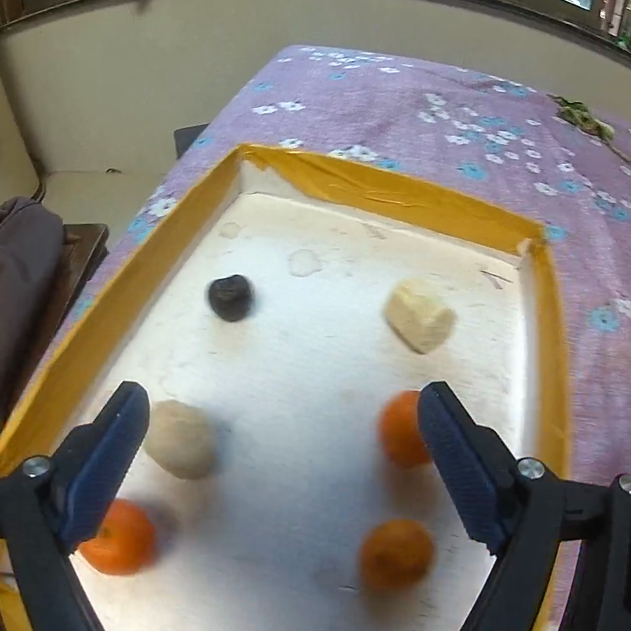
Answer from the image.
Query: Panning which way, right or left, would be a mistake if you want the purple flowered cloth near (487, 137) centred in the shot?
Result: Left.
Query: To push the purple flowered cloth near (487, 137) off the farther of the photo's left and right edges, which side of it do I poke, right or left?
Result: Right.
